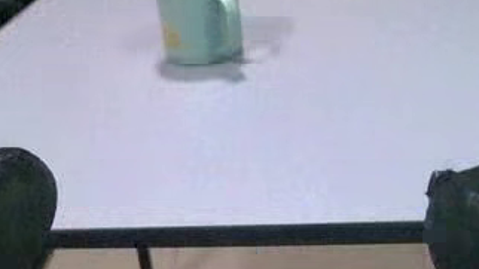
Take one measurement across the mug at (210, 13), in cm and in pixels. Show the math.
Physical size ≈ 7.1 cm
Edges: (161, 20), (239, 9)
Apparent size = √((239 - 161)² + (20 - 9)²) = 79 px
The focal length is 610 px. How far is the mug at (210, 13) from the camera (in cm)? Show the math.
Distance from the camera = focal length × physical size / apparent size = 610 × 7.1 / 79 = 54.8 cm
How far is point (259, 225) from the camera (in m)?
0.329
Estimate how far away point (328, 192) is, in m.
0.351
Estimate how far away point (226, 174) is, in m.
0.386
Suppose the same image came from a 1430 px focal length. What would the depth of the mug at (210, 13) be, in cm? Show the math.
Distance from the camera = focal length × physical size / apparent size = 1430 × 7.1 / 79 = 128.5 cm
